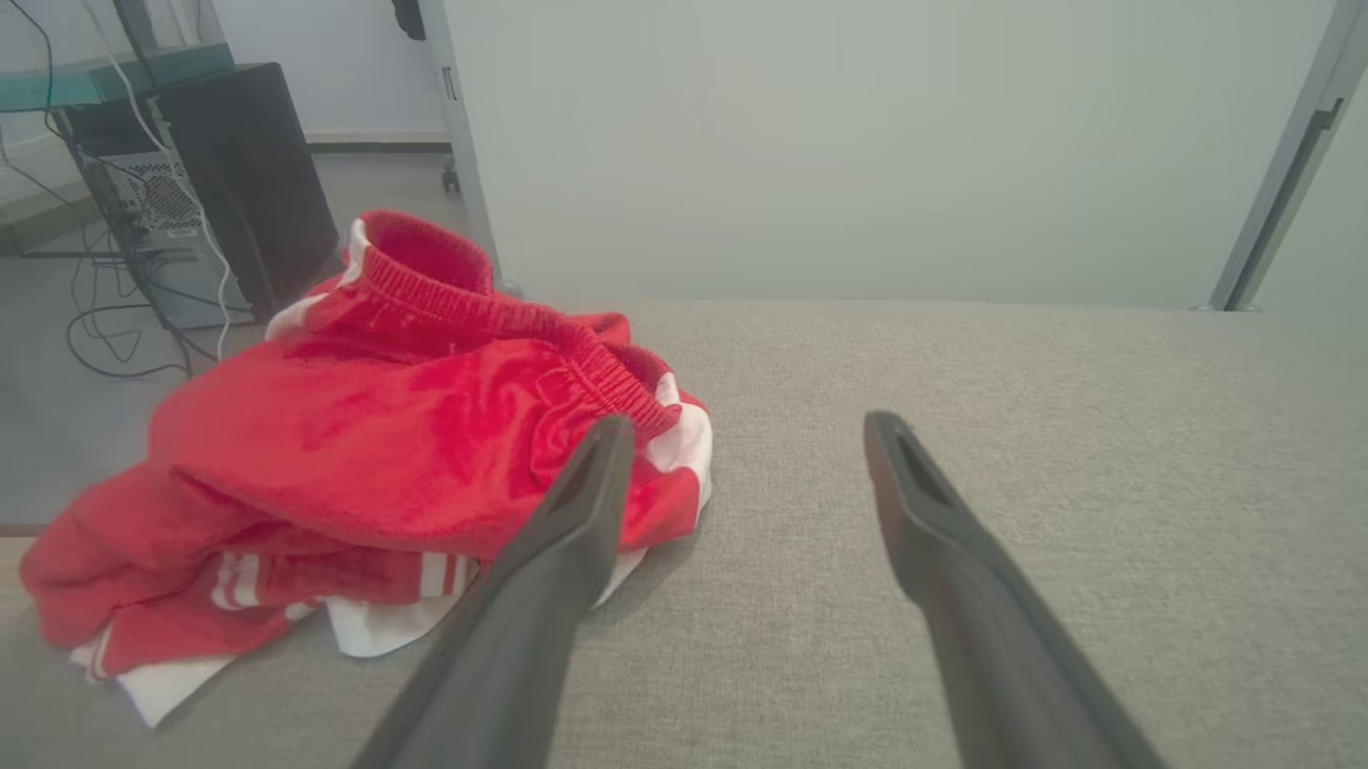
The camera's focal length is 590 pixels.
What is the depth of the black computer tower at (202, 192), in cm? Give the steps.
Physical size: about 43.8 cm
Edge pixels: (165, 85), (246, 319)
Apparent size = sqrt((246 - 165)^2 + (319 - 85)^2) = 248 px
Distance from the camera = focal length * physical size / apparent size = 590 * 43.8 / 248 = 104.2 cm
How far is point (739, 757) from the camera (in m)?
0.18
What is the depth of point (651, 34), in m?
0.59
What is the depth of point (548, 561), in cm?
7.3
